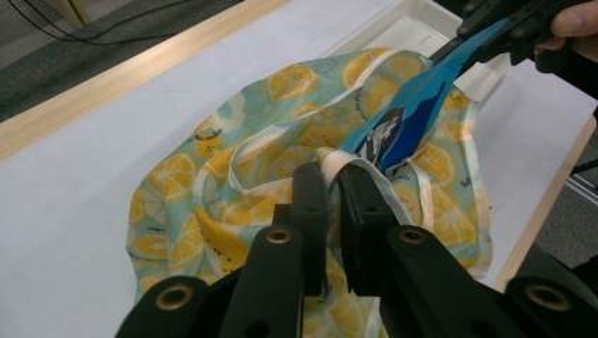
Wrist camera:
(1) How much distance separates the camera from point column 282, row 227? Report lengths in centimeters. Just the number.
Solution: 7.6
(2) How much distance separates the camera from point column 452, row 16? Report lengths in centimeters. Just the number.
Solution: 51.5
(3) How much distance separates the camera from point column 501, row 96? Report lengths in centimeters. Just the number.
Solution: 49.8
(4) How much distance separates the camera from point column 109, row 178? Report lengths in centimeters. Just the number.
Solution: 35.5
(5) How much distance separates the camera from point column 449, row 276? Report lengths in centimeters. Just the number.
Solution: 5.9
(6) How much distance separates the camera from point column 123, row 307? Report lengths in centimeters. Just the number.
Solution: 29.9
